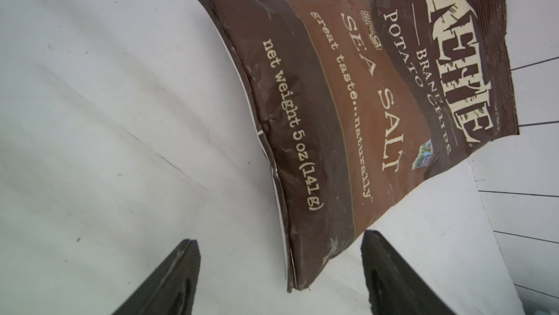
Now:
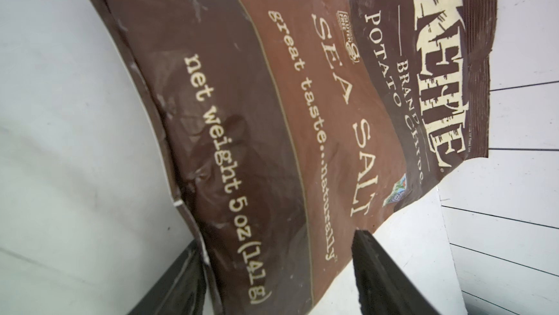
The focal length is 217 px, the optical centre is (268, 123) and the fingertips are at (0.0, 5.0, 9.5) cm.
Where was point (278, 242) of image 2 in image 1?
[326, 166]
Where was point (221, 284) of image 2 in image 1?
[287, 196]
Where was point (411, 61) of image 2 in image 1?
[429, 49]
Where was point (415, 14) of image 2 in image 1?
[428, 9]
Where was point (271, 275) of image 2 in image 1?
[323, 190]
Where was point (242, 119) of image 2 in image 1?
[299, 78]
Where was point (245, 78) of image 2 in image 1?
[301, 51]
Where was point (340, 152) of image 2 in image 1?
[369, 109]
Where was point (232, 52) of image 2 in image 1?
[290, 37]
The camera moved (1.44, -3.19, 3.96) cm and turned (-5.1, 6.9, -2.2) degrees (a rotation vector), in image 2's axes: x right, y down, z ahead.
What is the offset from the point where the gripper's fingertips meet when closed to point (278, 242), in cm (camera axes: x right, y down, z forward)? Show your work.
In image 1: (326, 166)
Lens distortion: small
Without the rotation = (326, 166) rotated by (5.1, -6.9, 2.2) degrees = (297, 147)
Parallax in y = 147 - 242 = -95 px
Pixels from centre = 147 - 123 = 24 px
Depth = (focal length · move down - pixels from centre · move ahead) / parallax = (217 · (-3.19) - 24 · 3.96) / (-95) = (-692.23 - 95.04) / (-95) = -787.27 / (-95) = 8.3 cm
Right of the camera ≈ 0.4 cm
Down from the camera ≈ 4.3 cm
Offset = (right, down, depth) - fingertips = (0.4, 4.3, 8.3) - (0.0, 5.0, 9.5) = (0.4, -0.7, -1.2) cm
Between the fingers? maybe
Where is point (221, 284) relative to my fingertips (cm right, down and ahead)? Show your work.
In image 1: (287, 196)
Lens distortion: small
Without the rotation = (287, 196) rotated by (5.1, -6.9, 2.2) degrees = (258, 175)
Parallax in y = 175 - 284 = -109 px
Pixels from centre = 175 - 123 = 52 px
Depth = (focal length · move down - pixels from centre · move ahead) / parallax = (217 · (-3.19) - 52 · 3.96) / (-109) = (-692.23 - 205.92) / (-109) = -898.15 / (-109) = 8.2 cm
Right of the camera ≈ -1.8 cm
Down from the camera ≈ 5.7 cm
Offset = (right, down, depth) - fingertips = (-1.8, 5.7, 8.2) - (0.0, 5.0, 9.5) = (-1.8, 0.7, -1.3) cm
Between the fingers? yes
